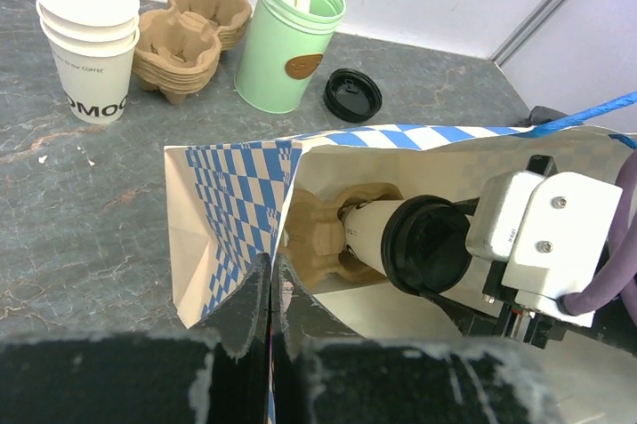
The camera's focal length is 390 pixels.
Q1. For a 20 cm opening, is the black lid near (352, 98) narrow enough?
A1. Yep

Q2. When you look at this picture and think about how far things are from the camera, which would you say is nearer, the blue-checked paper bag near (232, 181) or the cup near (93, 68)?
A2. The blue-checked paper bag

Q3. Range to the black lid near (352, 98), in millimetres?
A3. 609 mm

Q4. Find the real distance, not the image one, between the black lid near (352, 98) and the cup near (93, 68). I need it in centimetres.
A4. 38.3 cm

